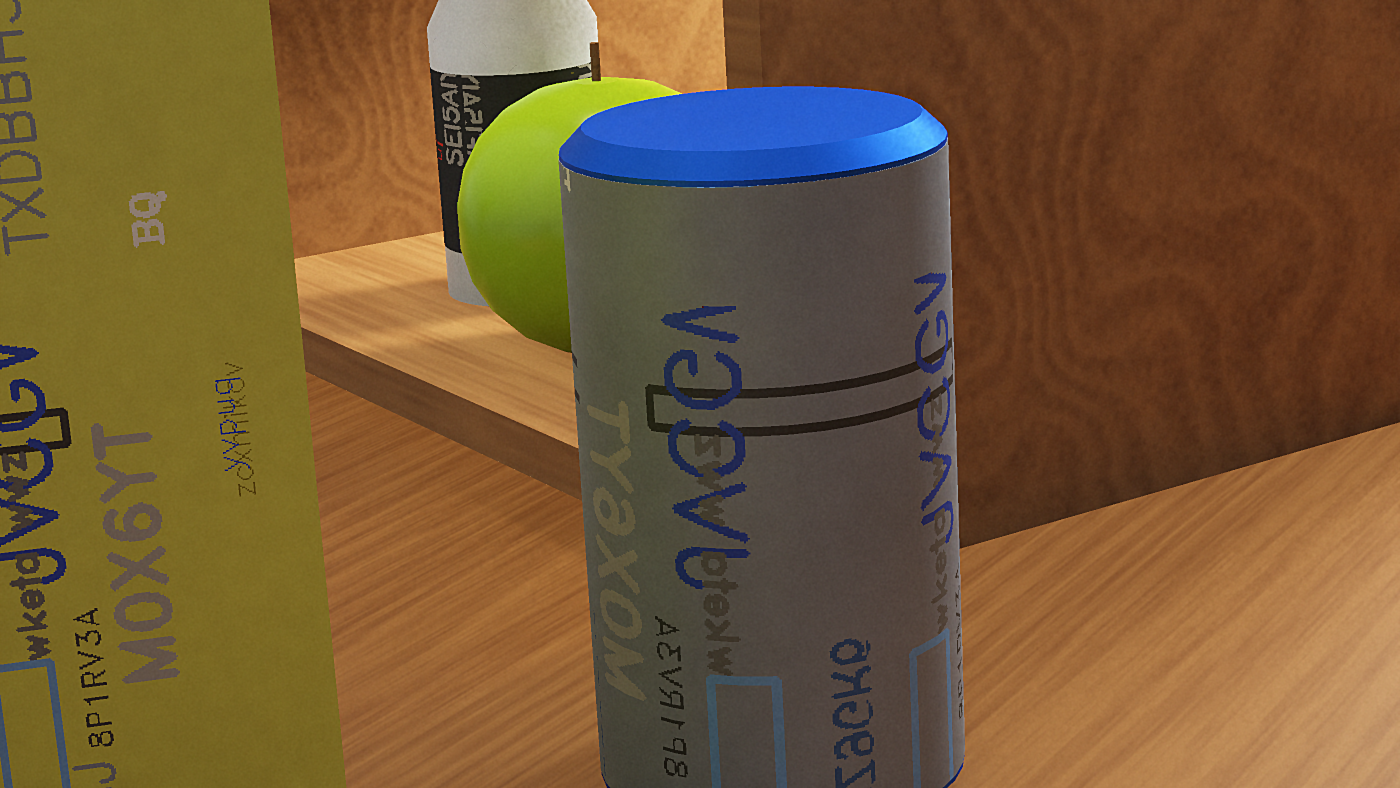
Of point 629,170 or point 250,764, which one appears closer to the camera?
point 250,764

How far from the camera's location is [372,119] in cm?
86.0

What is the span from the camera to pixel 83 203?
0.371 m

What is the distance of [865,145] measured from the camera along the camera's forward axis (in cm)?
43.0

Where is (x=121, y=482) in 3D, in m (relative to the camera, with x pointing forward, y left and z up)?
(0.383, 0.083, -0.013)

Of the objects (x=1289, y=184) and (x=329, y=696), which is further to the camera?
(x=1289, y=184)

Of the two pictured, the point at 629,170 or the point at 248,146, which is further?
the point at 629,170

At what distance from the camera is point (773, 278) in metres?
0.427

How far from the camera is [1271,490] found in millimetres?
627

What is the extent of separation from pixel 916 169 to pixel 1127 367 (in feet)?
0.638

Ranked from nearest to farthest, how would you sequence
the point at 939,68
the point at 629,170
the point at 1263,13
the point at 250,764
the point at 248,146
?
the point at 248,146 < the point at 250,764 < the point at 629,170 < the point at 939,68 < the point at 1263,13

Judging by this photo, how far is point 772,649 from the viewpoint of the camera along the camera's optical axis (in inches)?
17.50

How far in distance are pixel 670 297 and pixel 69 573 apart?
0.106 metres

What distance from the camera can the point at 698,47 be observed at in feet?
3.026

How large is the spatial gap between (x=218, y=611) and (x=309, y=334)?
0.381m

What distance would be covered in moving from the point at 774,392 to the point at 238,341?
3.68 inches

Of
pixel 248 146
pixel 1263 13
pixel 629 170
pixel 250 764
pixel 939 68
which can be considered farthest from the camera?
pixel 1263 13

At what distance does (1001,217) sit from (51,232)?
26.6 cm

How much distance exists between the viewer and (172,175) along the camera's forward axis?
0.373m

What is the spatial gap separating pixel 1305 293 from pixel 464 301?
0.259 meters

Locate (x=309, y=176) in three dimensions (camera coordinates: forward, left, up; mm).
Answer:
(852, 125, 69)

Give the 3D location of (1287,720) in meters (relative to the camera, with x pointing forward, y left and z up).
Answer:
(0.500, -0.110, -0.061)

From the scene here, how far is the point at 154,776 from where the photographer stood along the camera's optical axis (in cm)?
39.5
